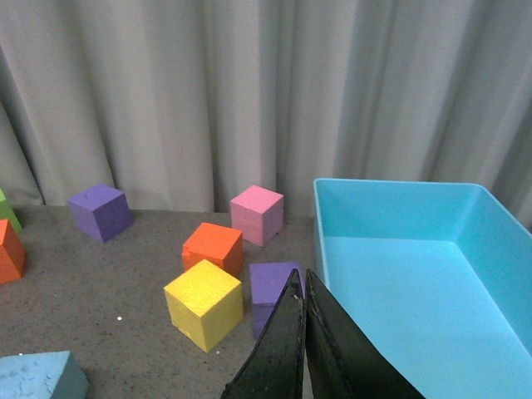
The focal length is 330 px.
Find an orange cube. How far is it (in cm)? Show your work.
Pixel: (214, 243)
Edge pixels: (183, 245), (243, 252)
Size in the image = sqrt((243 - 183)**2 + (252 - 245)**2) = 60 px
Real size ~ 8.1 cm
Depth = focal length * real size / size in the image = 330 * 8.1 / 60 = 44.5 cm
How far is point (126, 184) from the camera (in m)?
0.600
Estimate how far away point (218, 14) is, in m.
0.464
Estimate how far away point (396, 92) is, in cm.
52.1
